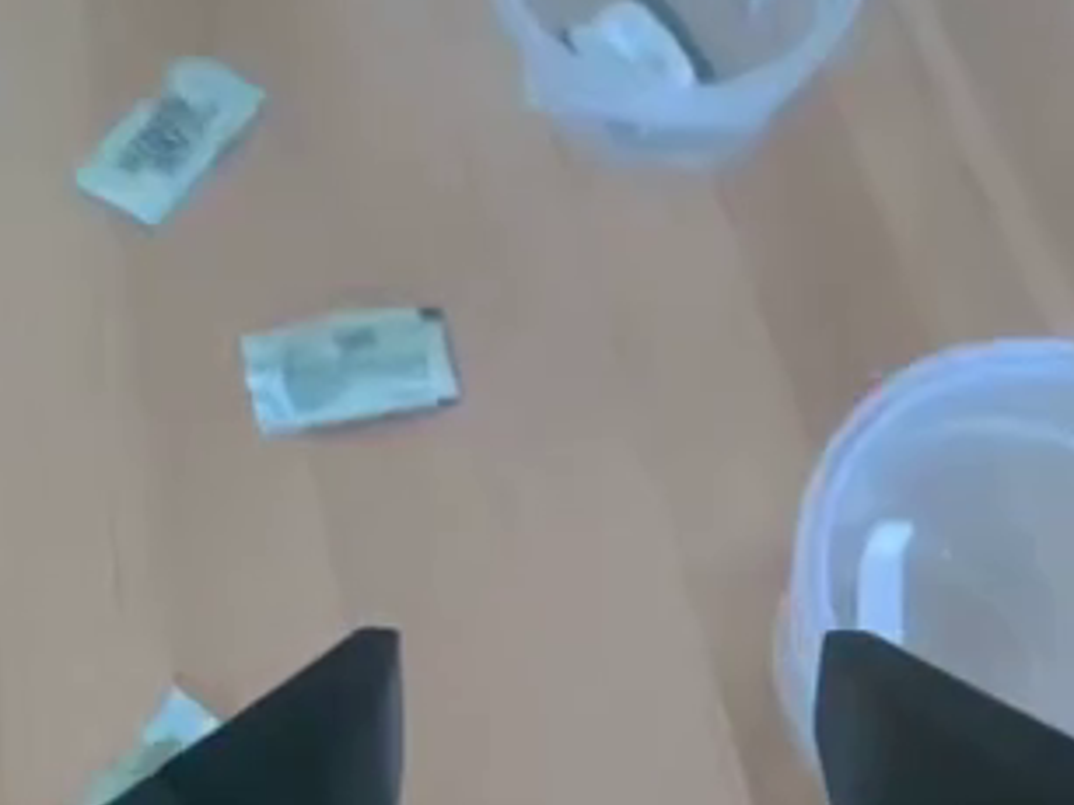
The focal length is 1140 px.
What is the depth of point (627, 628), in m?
0.31
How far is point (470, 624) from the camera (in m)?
0.31
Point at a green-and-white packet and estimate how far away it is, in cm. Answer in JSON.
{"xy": [355, 365], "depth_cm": 33.6}
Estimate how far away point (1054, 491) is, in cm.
26.7
